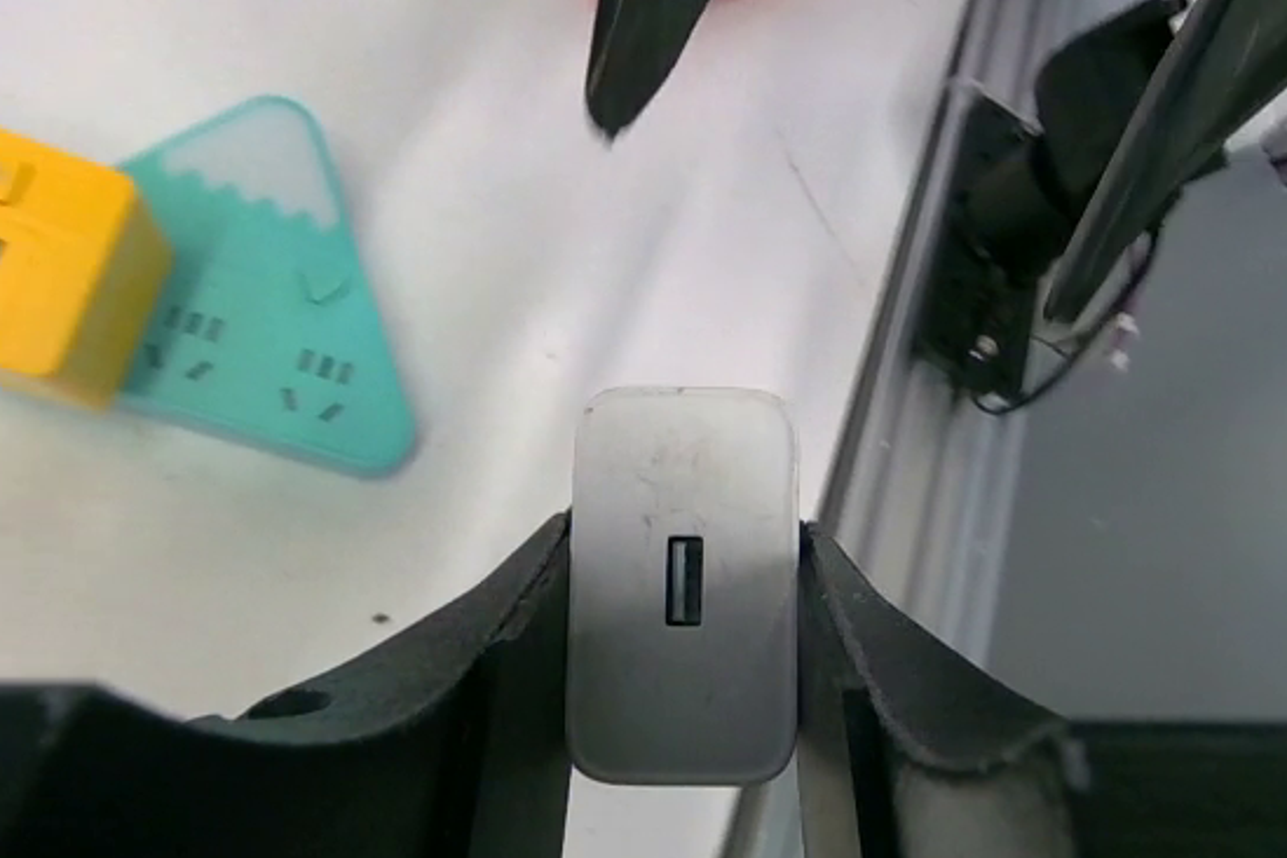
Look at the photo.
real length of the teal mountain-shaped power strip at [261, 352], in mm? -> 111
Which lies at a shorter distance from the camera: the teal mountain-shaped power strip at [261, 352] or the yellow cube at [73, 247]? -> yellow cube
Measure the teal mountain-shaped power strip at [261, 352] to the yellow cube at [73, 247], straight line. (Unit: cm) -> 7.2
